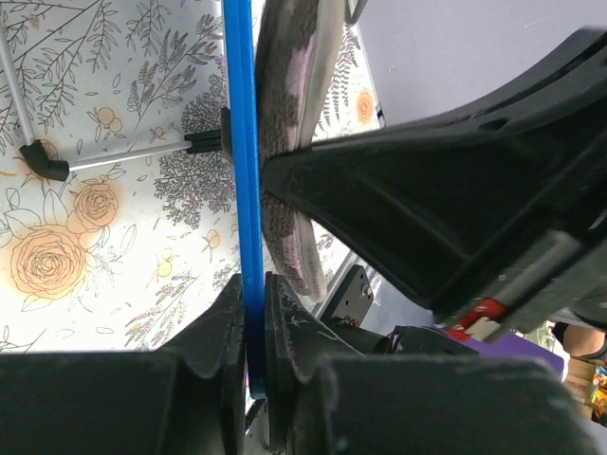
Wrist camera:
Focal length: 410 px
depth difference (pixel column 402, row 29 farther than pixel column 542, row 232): 0.367 m.
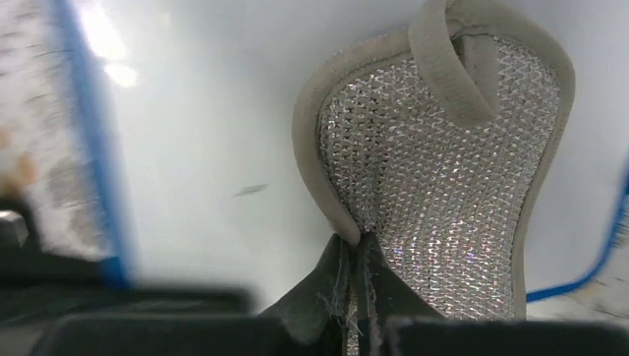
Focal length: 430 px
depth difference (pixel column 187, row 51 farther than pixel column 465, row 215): 0.169 m.
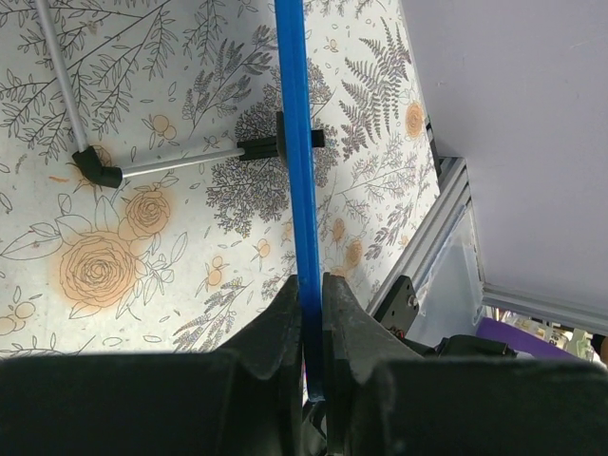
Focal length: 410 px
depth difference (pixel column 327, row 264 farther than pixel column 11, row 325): 0.179 m.
